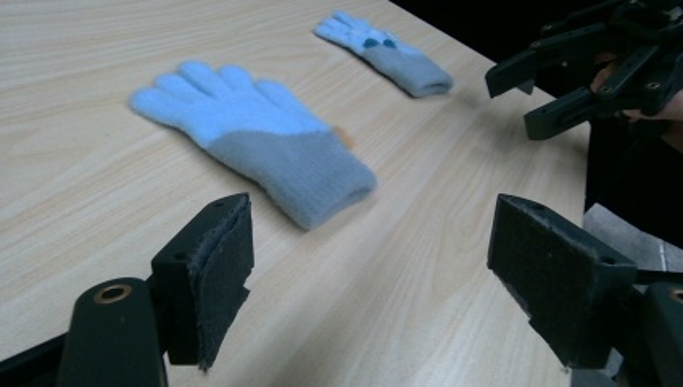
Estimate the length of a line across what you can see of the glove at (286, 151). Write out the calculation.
Real size: about 12.9 cm
Endpoints: (174, 74), (357, 201)
Size in the image = sqrt((357 - 174)^2 + (201 - 74)^2) = 223 px
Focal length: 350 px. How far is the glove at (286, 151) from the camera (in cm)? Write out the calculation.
Depth = focal length * real size / size in the image = 350 * 12.9 / 223 = 20.2 cm
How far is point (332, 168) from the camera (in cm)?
17.7
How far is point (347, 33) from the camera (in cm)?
31.6
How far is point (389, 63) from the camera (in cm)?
29.5
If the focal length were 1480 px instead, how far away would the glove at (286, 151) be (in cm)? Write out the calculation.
Depth = focal length * real size / size in the image = 1480 * 12.9 / 223 = 85.6 cm
